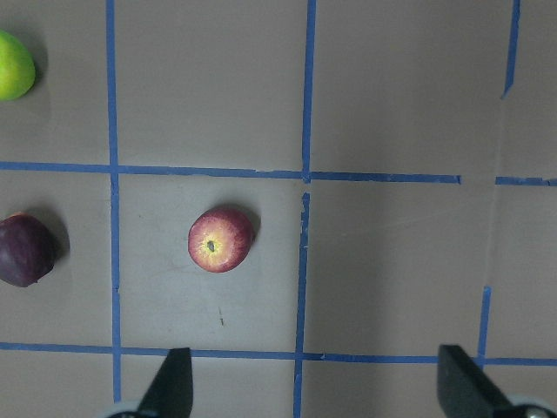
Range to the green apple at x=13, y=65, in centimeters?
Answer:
43.1
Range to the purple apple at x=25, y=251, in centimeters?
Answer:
46.0
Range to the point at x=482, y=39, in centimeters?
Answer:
48.1
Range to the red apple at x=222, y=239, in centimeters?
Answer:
45.1
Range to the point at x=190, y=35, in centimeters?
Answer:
48.1
